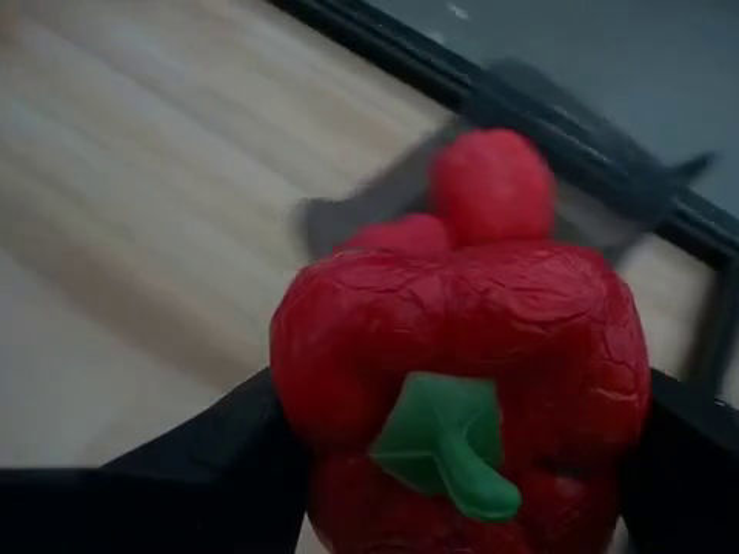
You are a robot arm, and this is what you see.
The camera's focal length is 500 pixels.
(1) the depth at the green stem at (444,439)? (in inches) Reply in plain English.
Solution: The depth is 3 in.
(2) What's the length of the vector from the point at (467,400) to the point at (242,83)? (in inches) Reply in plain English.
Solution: 14 in
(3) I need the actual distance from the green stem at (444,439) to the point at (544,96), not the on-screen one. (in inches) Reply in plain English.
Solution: They're about 12 in apart.
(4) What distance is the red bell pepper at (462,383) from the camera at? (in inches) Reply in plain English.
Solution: Looks like 3 in.
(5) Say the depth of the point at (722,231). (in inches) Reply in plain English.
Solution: It's roughly 14 in from the lens.
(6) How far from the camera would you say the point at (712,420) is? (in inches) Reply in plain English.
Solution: I'd say 3 in.
